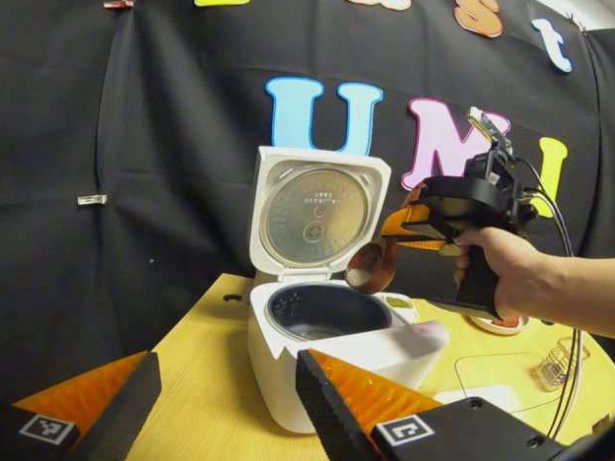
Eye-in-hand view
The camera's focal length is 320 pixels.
### How far off is the surface at (353, 160) from whoever took this picture?
49.2 cm.

### Please tell me the depth of the surface at (181, 189) as seen from the camera.
86.7 cm.

### So how far away from us is the surface at (449, 76) in this picture?
79.7 cm.

